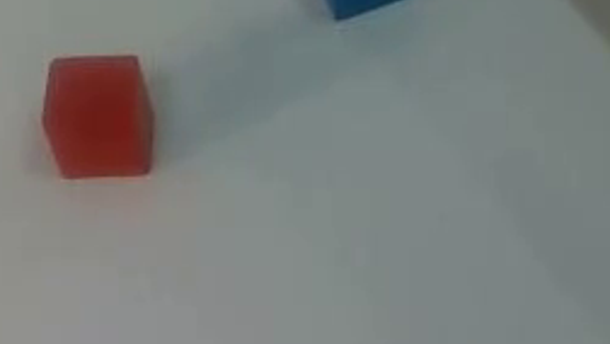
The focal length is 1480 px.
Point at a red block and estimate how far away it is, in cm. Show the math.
Position in the image: (98, 117)
Opposite edges: (96, 56), (101, 175)
Size in pixels = sqrt((101 - 96)**2 + (175 - 56)**2) = 119 px
Real size ~ 3.9 cm
Distance from the camera = focal length * real size / size in pixels = 1480 * 3.9 / 119 = 48.5 cm
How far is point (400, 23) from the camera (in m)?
0.53
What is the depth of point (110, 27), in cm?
52.8
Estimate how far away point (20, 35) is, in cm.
52.7
